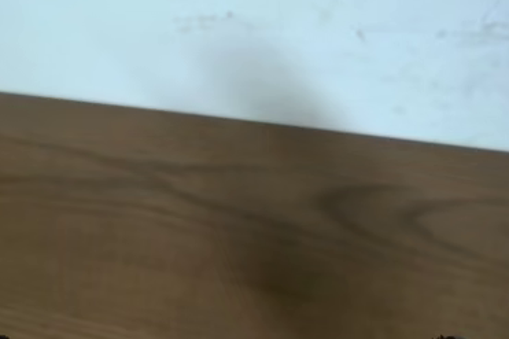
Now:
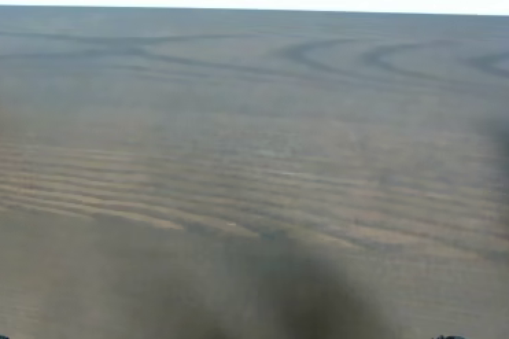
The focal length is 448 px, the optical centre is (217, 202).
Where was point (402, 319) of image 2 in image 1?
out of view
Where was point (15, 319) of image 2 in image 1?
out of view
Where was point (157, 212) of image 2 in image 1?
out of view
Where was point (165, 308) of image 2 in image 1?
out of view
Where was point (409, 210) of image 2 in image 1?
out of view
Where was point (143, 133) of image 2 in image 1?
[166, 310]
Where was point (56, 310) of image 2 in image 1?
out of view
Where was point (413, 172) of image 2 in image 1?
out of view
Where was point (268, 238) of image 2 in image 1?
out of view
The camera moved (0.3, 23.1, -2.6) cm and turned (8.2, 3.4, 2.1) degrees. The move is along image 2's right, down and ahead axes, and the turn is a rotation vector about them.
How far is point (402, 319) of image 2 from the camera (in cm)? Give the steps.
In image 1: out of view, so can't triangulate
Depth by eye ≈ 29.6 cm
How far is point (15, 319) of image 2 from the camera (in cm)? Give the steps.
In image 1: out of view, so can't triangulate
Depth by eye ≈ 31.5 cm
